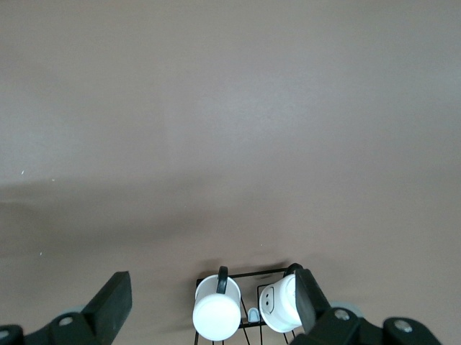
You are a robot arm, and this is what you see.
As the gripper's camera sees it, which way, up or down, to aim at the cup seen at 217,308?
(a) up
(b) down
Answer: b
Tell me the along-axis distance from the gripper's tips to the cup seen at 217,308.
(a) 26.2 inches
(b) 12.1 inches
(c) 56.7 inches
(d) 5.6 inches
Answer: b
